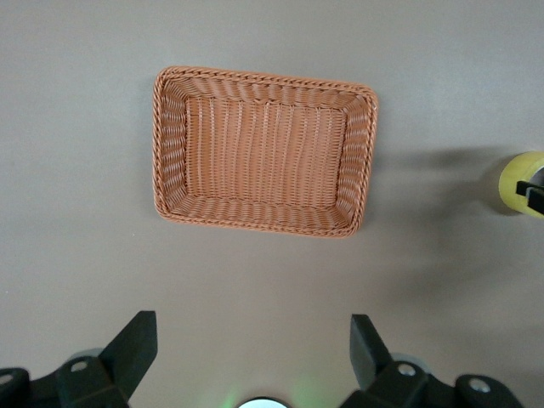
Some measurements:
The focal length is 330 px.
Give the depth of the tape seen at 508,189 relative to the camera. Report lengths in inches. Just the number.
22.2
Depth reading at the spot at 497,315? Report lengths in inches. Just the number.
25.4
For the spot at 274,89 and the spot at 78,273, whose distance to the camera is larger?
spot at 78,273
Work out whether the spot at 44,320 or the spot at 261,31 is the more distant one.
spot at 44,320
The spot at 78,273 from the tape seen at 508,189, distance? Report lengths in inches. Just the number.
31.8
